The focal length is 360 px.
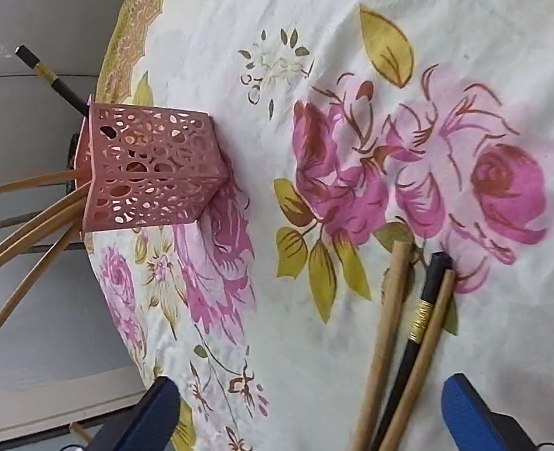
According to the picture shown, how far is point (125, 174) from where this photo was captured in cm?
20.9

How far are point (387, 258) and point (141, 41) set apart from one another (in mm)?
433

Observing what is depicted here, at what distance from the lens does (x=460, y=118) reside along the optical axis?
13.0 centimetres

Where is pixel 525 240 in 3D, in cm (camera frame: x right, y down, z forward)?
(9.1, 0.2, 11.0)

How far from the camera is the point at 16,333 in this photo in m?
0.625

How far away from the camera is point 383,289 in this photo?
16.3 centimetres

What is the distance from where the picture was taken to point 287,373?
218 millimetres

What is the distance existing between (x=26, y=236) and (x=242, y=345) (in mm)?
183

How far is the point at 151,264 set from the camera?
0.386m

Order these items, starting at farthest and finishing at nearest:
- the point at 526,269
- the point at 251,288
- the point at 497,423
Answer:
the point at 251,288 > the point at 526,269 > the point at 497,423

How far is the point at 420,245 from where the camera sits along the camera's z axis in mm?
147

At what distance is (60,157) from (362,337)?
1213 millimetres

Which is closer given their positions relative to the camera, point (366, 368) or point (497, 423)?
point (497, 423)

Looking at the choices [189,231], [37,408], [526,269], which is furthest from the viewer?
[37,408]

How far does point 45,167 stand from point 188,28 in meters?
1.002

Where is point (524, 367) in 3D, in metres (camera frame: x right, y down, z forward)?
(0.096, 0.052, 0.107)

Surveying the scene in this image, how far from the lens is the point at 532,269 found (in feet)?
0.353

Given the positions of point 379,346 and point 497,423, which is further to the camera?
point 379,346

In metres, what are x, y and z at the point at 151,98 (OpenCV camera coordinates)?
(-0.143, -0.148, 0.375)

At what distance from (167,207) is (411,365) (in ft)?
0.664

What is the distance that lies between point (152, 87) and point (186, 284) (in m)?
0.229

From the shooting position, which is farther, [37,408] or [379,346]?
[37,408]

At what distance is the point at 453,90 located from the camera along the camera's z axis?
0.131 m
